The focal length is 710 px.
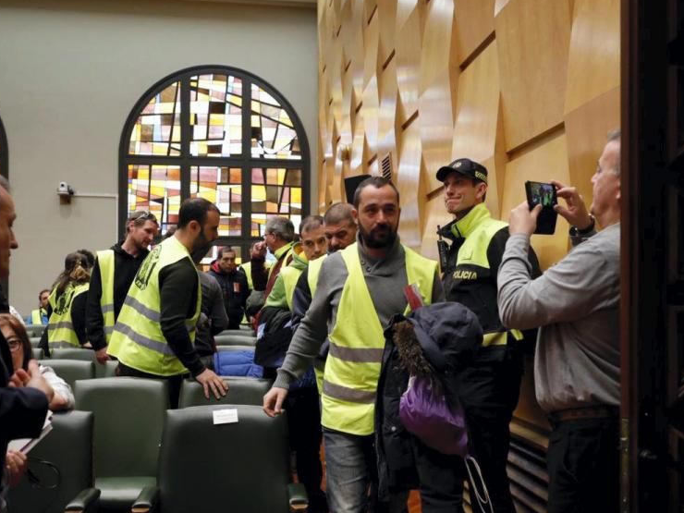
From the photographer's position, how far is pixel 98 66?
8594 mm

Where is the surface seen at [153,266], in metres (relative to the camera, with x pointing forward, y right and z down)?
(3.06, -0.81, 0.05)

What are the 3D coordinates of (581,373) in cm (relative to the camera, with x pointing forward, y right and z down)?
(160, 54, 27)

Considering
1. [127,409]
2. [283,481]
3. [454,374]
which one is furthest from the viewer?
[127,409]

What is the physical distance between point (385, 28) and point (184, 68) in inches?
179

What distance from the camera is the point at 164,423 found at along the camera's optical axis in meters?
2.33

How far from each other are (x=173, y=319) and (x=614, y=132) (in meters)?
1.84

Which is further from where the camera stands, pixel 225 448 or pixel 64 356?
pixel 64 356

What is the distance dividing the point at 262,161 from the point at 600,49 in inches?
283

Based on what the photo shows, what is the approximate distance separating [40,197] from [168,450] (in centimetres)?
692

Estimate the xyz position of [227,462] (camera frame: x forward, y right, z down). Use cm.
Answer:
(231, -38, 68)

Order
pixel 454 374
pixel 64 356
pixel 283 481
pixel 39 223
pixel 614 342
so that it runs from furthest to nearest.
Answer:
pixel 39 223
pixel 64 356
pixel 283 481
pixel 454 374
pixel 614 342

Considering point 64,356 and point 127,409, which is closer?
point 127,409

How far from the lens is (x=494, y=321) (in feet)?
7.10

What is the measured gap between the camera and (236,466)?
7.57 ft

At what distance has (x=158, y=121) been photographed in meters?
8.78

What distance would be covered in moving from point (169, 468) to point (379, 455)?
77cm

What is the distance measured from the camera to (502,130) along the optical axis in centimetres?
281

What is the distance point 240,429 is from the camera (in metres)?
2.35

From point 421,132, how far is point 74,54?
6110 millimetres

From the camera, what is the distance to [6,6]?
846 centimetres

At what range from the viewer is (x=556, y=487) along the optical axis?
1592 mm

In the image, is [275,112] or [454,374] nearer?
[454,374]
